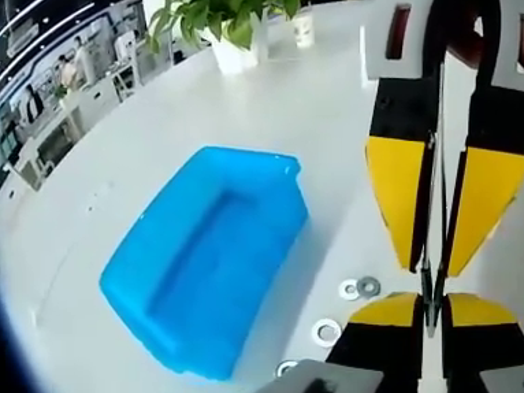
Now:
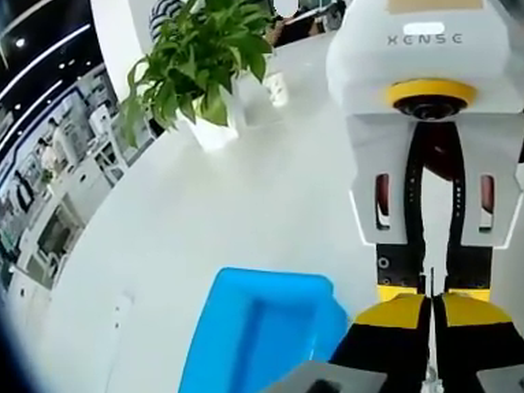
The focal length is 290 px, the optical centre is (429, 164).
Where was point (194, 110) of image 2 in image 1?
[222, 29]
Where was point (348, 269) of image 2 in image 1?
[325, 177]
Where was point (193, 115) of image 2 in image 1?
[219, 34]
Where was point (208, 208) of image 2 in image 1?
[211, 117]
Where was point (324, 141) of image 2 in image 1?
[338, 77]
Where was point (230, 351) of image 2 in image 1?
[184, 230]
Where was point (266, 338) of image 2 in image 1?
[223, 226]
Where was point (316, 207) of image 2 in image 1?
[313, 125]
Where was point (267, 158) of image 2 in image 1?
[279, 83]
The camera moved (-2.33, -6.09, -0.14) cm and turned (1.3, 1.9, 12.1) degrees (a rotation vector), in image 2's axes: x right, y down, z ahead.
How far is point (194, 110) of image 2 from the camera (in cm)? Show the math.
Same point in image 1: (222, 29)
Lens distortion: too large to triangulate
Depth ≈ 40.1 cm
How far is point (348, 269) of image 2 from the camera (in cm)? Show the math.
Same point in image 1: (325, 177)
Lens distortion: too large to triangulate
Depth ≈ 25.5 cm
